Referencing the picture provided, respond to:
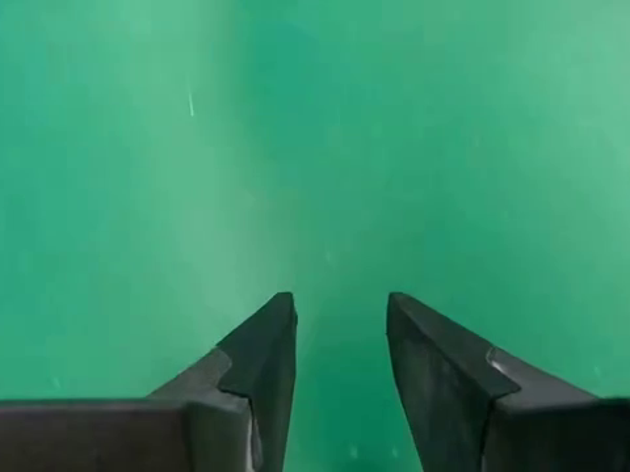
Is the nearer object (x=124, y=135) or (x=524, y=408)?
(x=524, y=408)

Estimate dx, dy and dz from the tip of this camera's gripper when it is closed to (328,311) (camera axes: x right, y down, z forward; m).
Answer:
(-0.002, 0.005, 0.033)

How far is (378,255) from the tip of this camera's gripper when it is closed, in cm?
4.3

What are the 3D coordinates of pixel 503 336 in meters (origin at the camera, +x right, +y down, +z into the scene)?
(0.060, 0.032, 0.136)

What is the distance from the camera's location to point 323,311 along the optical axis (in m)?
0.142

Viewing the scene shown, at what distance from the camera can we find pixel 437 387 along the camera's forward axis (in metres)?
0.075

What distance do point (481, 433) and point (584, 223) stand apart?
0.114 metres

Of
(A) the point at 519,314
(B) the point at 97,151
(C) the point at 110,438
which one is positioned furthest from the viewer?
(B) the point at 97,151

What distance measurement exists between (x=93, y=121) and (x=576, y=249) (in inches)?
7.39

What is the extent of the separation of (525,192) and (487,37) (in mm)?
68

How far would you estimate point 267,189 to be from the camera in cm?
15.8

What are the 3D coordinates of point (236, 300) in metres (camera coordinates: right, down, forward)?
(-0.027, 0.022, 0.145)

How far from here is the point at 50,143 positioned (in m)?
0.169

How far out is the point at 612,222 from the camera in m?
0.145

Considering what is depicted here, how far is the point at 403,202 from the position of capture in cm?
15.3

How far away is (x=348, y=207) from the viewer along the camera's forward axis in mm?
154

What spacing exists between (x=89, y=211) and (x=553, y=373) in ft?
0.556

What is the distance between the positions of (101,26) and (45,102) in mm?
43

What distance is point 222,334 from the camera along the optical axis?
142mm

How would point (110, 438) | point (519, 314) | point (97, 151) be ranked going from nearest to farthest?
point (110, 438)
point (519, 314)
point (97, 151)

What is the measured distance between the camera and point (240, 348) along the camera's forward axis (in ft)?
0.244

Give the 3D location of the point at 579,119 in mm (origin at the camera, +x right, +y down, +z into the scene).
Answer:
(96, -42, 157)

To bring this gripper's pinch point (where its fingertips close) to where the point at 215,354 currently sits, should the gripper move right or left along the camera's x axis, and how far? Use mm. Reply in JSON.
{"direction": "left", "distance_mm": 24}

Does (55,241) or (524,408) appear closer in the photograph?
(524,408)

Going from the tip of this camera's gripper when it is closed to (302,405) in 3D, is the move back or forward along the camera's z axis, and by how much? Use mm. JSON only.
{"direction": "forward", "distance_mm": 24}

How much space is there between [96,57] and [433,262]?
16.4cm

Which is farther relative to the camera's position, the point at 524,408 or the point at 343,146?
the point at 343,146
